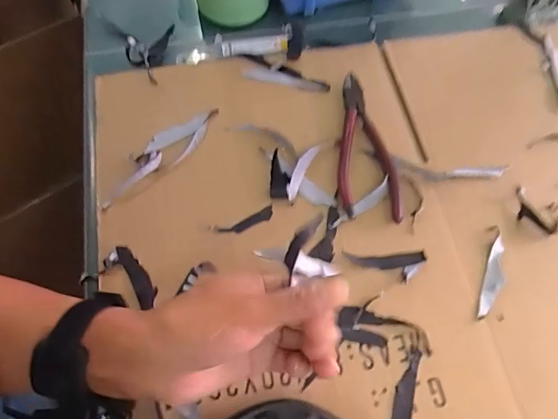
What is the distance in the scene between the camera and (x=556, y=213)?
1.224 feet

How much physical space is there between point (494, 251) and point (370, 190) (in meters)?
0.112

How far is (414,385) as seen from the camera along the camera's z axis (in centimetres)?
31.2

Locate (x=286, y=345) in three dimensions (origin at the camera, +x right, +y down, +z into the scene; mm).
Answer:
(5, 88, 278)

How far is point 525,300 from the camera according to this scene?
1.114 feet

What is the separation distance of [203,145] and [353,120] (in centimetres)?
14.2

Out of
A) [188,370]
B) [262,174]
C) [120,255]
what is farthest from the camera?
[262,174]

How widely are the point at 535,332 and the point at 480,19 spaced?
0.360 metres

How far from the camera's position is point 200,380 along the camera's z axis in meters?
0.238

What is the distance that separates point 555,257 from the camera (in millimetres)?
356

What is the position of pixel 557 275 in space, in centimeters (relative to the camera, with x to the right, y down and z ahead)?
(22.8, 5.4, 34.9)

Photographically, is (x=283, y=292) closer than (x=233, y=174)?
Yes

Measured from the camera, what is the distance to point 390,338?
1.066 feet

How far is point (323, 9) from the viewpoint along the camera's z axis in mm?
494

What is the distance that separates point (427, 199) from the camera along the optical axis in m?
0.374

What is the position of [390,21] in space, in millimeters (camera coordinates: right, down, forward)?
(126, -213, 486)

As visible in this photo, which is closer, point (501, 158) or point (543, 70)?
point (501, 158)

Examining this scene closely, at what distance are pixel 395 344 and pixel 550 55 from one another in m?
0.348

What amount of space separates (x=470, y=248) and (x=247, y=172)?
0.202 metres

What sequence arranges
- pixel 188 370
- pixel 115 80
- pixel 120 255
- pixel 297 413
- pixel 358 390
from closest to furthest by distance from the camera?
1. pixel 188 370
2. pixel 297 413
3. pixel 358 390
4. pixel 120 255
5. pixel 115 80

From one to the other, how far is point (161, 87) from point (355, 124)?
0.639 ft

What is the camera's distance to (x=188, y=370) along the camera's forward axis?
23.1 cm

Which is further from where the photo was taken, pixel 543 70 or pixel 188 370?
pixel 543 70
